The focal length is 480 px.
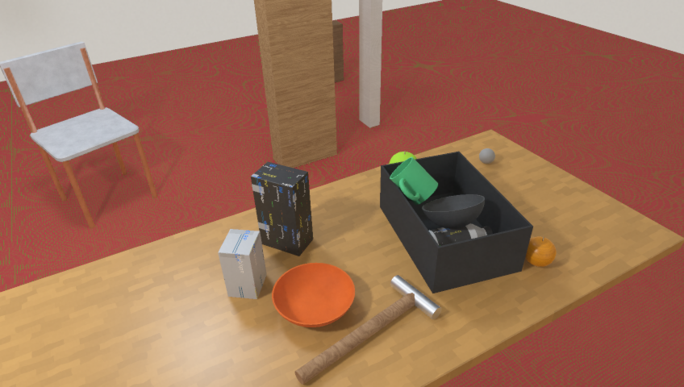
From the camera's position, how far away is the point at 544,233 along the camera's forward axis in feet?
3.583

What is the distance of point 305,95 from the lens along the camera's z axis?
288.8 cm

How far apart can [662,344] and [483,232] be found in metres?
1.469

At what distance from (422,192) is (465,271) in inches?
7.64

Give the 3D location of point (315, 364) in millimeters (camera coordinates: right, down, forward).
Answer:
(-43, 282, 800)

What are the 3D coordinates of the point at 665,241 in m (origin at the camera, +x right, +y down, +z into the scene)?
(0.710, 0.105, 1.061)

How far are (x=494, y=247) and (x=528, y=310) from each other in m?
0.133

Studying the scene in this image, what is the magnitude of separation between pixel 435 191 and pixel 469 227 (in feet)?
0.705

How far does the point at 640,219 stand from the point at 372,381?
76.3 centimetres

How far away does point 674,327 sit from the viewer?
2027mm

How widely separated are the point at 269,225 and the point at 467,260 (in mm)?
416

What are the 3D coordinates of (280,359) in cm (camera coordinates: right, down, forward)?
(-10.7, 28.8, 83.7)

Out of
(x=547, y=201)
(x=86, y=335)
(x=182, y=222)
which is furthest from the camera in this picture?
(x=182, y=222)

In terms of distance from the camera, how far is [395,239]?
3.564ft

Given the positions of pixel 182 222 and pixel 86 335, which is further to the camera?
pixel 182 222

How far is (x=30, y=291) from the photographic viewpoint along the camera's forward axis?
3.227 ft

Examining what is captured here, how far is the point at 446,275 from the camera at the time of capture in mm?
933

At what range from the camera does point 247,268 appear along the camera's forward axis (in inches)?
35.61

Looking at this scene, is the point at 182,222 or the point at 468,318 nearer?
the point at 468,318

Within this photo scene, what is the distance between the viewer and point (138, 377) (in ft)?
2.674

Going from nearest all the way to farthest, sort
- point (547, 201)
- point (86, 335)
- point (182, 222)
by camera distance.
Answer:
point (86, 335)
point (547, 201)
point (182, 222)

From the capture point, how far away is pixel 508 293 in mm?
948
